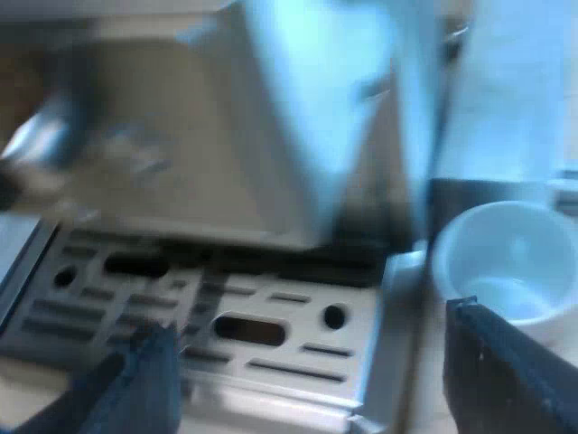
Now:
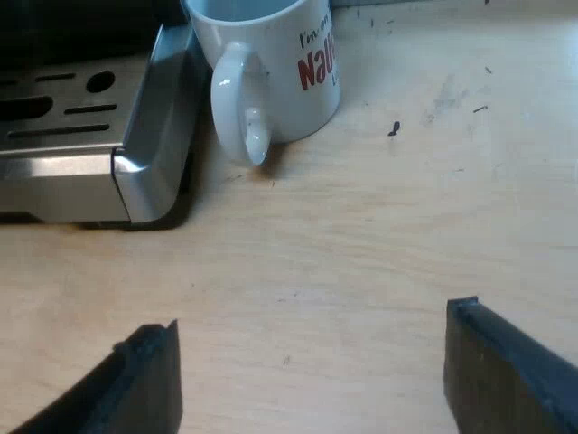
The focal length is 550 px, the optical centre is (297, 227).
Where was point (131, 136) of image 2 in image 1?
[367, 397]
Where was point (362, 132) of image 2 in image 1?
out of view
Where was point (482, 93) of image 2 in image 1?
out of view
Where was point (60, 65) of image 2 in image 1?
[294, 283]
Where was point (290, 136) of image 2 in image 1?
hidden
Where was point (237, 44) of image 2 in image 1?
hidden
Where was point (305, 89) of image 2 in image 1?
hidden
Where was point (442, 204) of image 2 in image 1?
out of view
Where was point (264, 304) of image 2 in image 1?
out of view
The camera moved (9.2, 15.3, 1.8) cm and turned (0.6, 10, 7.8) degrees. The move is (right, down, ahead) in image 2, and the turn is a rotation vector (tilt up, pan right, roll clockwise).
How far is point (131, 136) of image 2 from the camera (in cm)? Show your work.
In image 1: (367, 397)
Lens distortion: small
Corrected for the turn = (367, 397) rotated by (-0.6, -10, -7.8) degrees = (294, 397)
Parallax in y = 397 - 136 = 261 px
Pixels from centre = 397 - 227 = 170 px
Depth = (focal length × move down - pixels from centre × move ahead) / parallax = (550 × 15.3 - 170 × 1.8) / 261 = (8415 - 306) / 261 = 8109 / 261 = 31.1 cm
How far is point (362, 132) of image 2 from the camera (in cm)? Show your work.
In image 1: out of view, so can't triangulate
Estimated depth ≈ 36.1 cm
